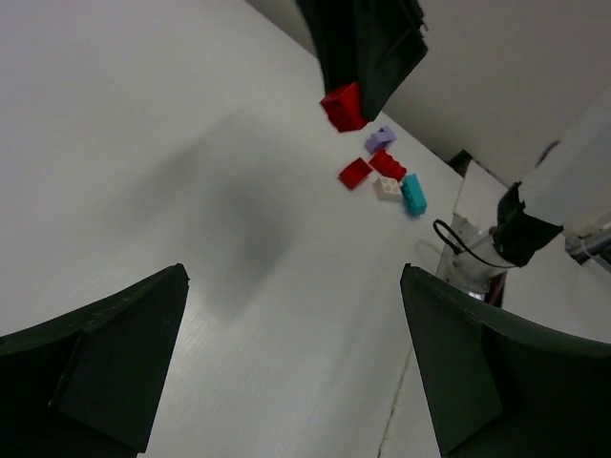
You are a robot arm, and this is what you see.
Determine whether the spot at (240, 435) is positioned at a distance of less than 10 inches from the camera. No.
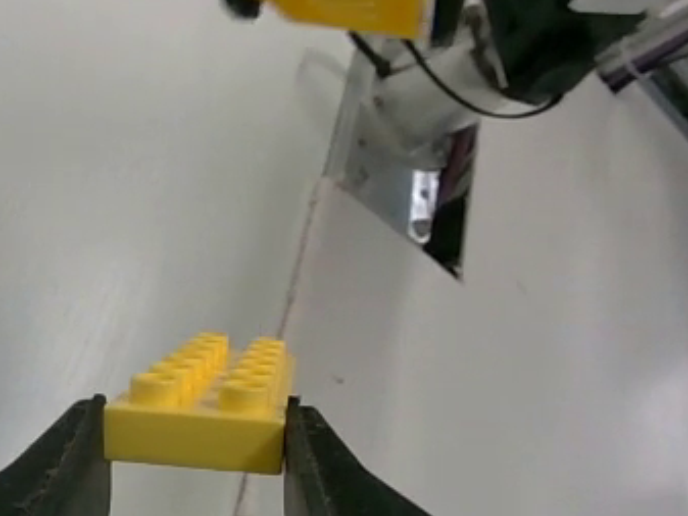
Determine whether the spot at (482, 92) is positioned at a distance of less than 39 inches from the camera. Yes.
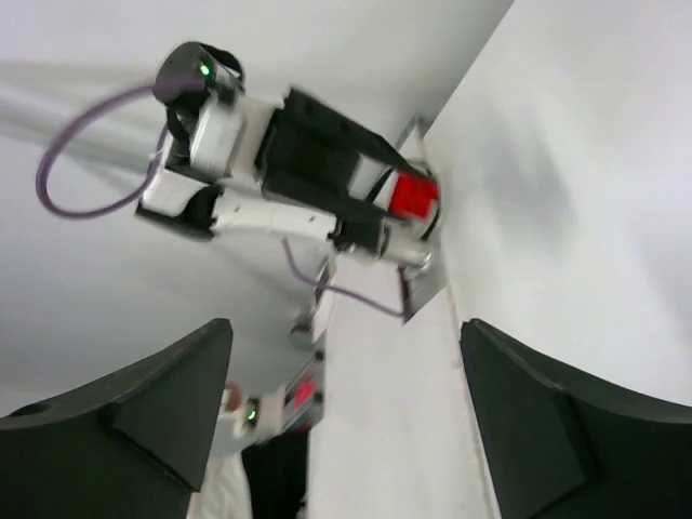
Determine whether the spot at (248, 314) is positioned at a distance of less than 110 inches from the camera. Yes.
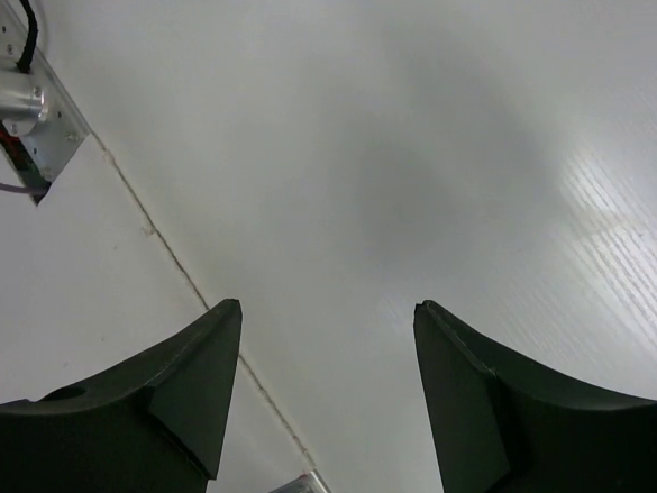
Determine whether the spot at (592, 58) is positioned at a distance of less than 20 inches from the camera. Yes.
